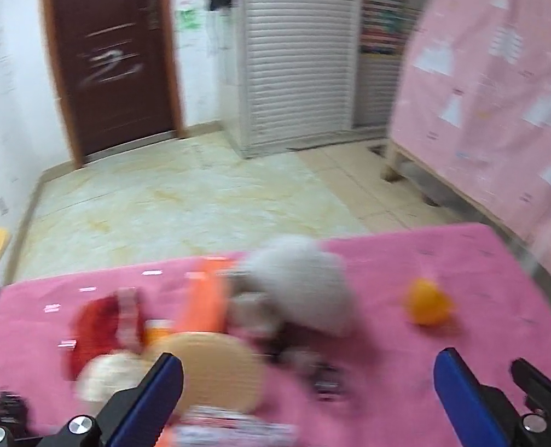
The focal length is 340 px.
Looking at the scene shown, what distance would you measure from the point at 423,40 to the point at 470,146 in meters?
0.583

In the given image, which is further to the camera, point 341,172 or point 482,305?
point 341,172

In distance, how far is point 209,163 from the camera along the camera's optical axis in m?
2.056

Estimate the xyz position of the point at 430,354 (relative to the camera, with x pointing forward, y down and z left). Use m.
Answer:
(0.221, 0.098, -0.117)

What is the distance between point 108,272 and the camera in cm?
29.8

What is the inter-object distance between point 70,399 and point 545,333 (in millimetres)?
407

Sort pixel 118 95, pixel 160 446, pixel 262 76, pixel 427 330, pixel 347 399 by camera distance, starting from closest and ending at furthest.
pixel 160 446 < pixel 347 399 < pixel 427 330 < pixel 262 76 < pixel 118 95

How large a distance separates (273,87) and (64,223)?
142.1 cm

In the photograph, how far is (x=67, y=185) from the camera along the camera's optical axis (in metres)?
1.991

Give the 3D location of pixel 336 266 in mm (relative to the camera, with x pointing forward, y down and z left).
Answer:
(225, 29, -42)

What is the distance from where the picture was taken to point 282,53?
1748mm

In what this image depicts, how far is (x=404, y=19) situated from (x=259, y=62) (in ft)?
3.520

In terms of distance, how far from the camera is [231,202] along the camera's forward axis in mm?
1700

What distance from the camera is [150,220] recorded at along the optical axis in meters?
1.615

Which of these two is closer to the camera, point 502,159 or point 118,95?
point 502,159

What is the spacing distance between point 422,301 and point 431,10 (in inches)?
64.64

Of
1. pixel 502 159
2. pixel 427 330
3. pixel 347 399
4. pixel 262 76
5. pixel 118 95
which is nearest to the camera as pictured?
pixel 347 399

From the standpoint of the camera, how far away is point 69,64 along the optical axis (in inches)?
70.65

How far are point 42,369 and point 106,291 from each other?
9.6 cm

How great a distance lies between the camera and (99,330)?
225mm

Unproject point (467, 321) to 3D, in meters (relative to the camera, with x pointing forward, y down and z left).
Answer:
(0.242, 0.080, -0.162)

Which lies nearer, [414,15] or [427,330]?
[427,330]

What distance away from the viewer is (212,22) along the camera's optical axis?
191.0 centimetres
